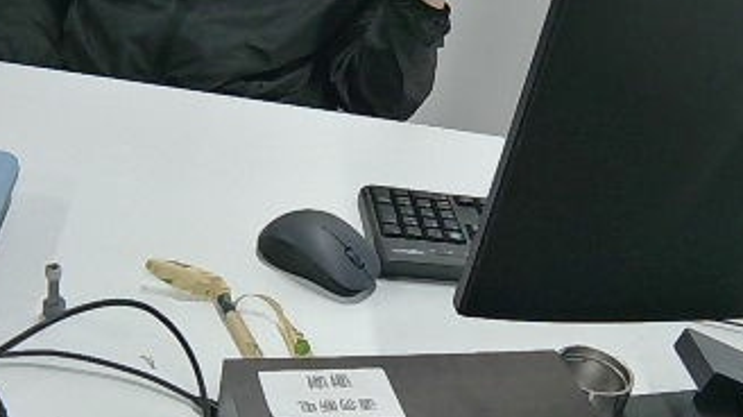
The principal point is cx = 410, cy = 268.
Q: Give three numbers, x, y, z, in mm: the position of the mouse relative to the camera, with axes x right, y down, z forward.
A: (-82, -20, 844)
